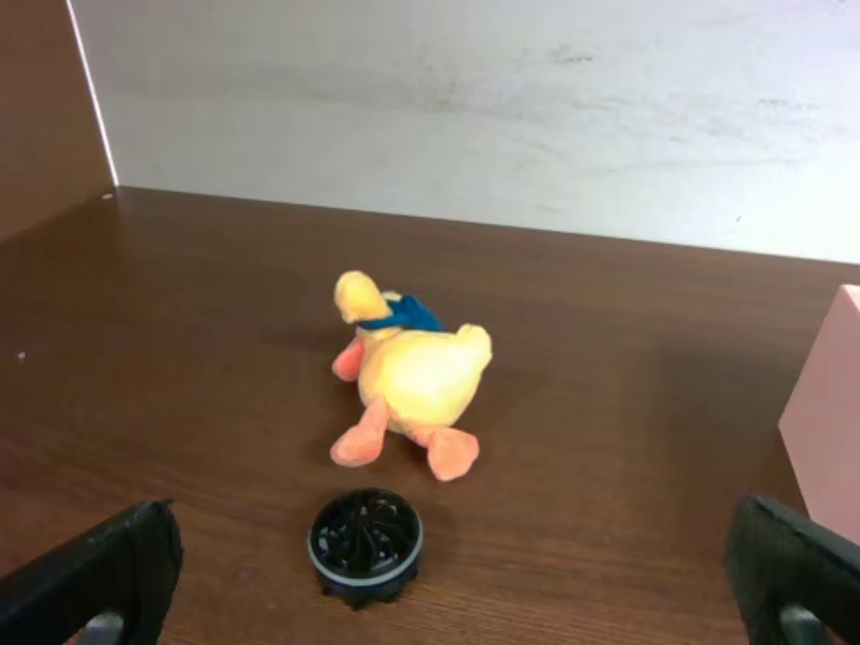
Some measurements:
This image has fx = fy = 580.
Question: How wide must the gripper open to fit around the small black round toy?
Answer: 5.0 centimeters

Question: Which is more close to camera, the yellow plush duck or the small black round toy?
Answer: the small black round toy

